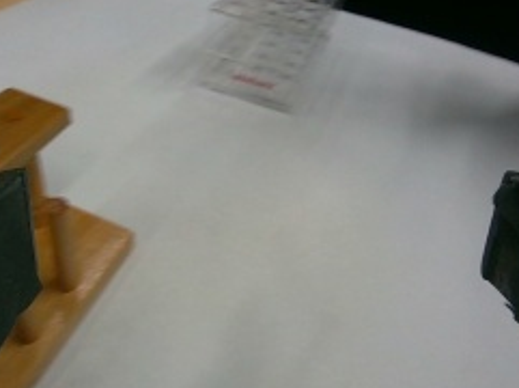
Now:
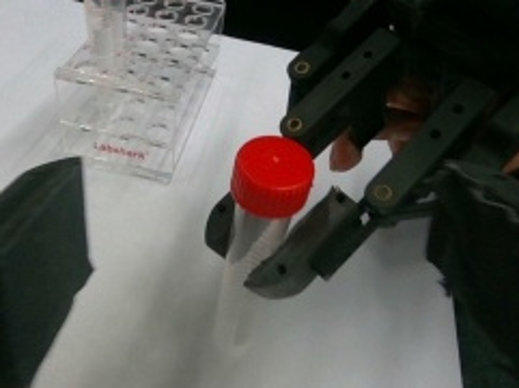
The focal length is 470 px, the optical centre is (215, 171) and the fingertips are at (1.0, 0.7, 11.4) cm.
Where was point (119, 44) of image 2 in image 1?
out of view
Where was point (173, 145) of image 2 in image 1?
[299, 78]
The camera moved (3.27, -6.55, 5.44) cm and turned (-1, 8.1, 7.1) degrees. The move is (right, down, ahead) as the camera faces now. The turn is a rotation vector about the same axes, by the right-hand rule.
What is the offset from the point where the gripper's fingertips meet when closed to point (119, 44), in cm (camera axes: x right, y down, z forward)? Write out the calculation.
In image 1: out of view, so can't triangulate
Depth ≈ 32.4 cm
Right of the camera = (x - centre x) · depth / focal length = (119 - 215) · 32.4 / 470 = -6.6 cm
Down from the camera = (y - centre y) · depth / focal length = (44 - 171) · 32.4 / 470 = -8.8 cm
Offset = (right, down, depth) - fingertips = (-6.6, -8.8, 32.4) - (1.0, 0.7, 11.4) = (-7.6, -9.5, 21.0) cm
Is that point where the fingertips would close? no
